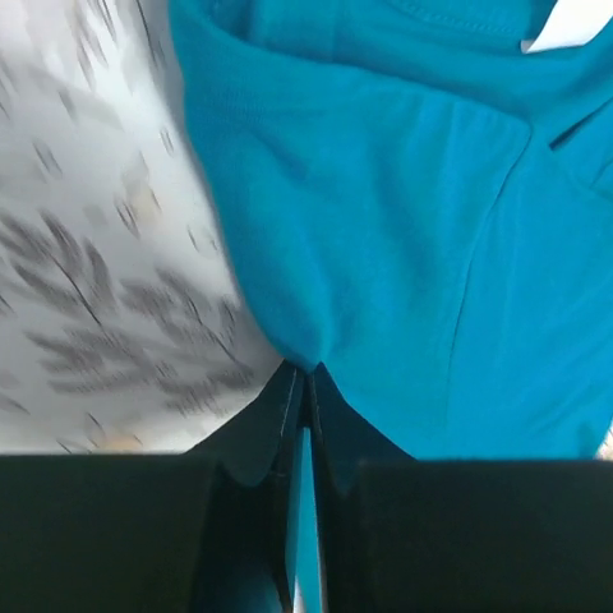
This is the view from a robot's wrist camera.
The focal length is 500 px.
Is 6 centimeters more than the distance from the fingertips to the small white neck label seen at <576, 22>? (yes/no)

no

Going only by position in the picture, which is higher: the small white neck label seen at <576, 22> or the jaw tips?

the small white neck label seen at <576, 22>

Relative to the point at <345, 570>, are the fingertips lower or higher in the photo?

higher

